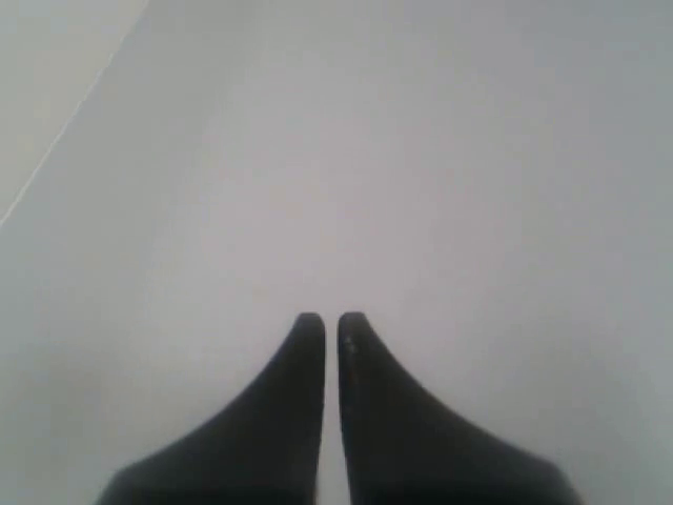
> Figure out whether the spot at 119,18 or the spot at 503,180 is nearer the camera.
The spot at 503,180
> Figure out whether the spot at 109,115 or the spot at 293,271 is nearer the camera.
The spot at 293,271
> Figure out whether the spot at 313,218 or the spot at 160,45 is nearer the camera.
The spot at 313,218
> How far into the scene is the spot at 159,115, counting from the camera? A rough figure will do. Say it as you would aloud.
Twenty inches
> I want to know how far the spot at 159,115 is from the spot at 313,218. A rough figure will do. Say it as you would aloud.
Eight inches
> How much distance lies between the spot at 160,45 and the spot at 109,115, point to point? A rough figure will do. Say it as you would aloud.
Four inches
